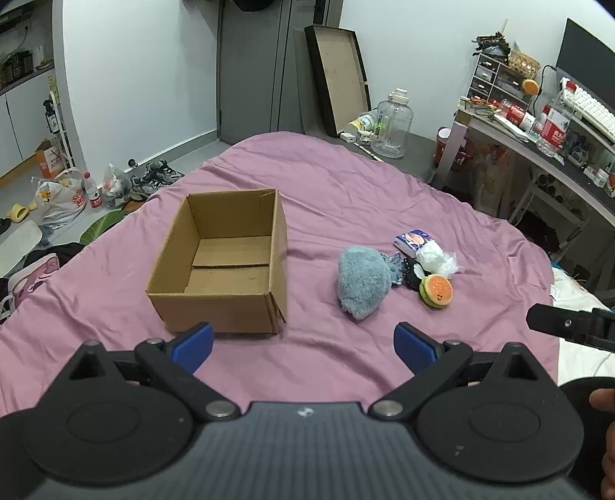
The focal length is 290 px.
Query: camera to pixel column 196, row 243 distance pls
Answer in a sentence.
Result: Seen from the camera, pixel column 196, row 243 lies at a depth of 17.9 in.
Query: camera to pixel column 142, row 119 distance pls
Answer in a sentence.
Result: Seen from the camera, pixel column 142, row 119 lies at a depth of 46.6 in.
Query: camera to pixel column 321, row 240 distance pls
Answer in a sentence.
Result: Seen from the camera, pixel column 321, row 240 lies at a depth of 19.3 in.
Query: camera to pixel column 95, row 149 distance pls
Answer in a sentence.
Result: Seen from the camera, pixel column 95, row 149 lies at a depth of 40.6 in.
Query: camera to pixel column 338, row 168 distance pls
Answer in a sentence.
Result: Seen from the camera, pixel column 338, row 168 lies at a depth of 26.4 in.
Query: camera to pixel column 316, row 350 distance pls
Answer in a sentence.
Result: Seen from the camera, pixel column 316, row 350 lies at a depth of 13.6 in.
